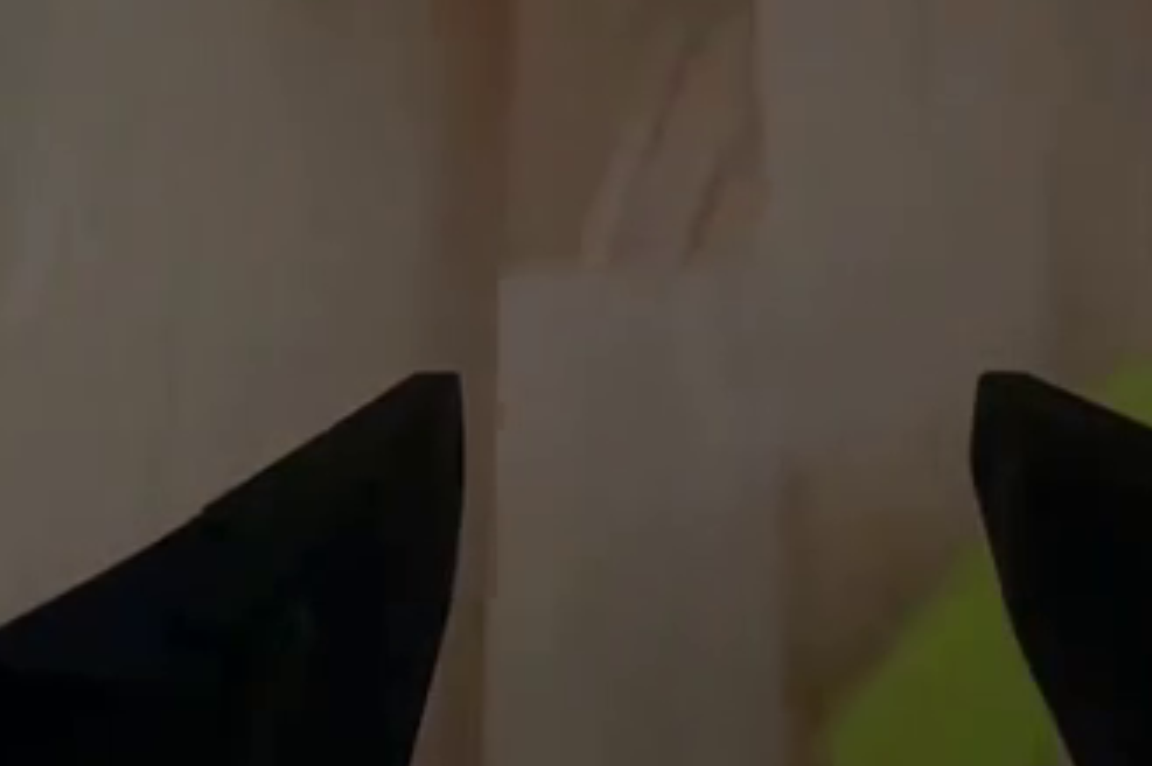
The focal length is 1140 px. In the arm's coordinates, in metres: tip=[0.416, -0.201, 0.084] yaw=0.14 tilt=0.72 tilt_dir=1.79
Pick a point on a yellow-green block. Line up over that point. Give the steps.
Yellow-green block: pixel (940, 732)
Where the gripper would land: (717, 521)
Error right in the image ~ 0.032 m
Error up in the image ~ -0.031 m
Image right, in the arm's axes = (cos(yaw), sin(yaw)) = (cos(0.14), sin(0.14)) = (0.990, 0.140)
Image up, in the arm's axes = (-sin(yaw), cos(yaw)) = (-0.140, 0.990)
Move = error right * image right + error up * image up = 0.032 * (0.990, 0.140) + (-0.031) * (-0.140, 0.990) = (0.036, -0.026) m
New position = tip + move = (0.416, -0.201) + (0.036, -0.026) = (0.452, -0.227) m
Distance to move = sqrt(0.036**2 + (-0.026)**2) = 0.044 m
Lined up before the move (within 0.02 m)? 0.044 >= 0.02, so no
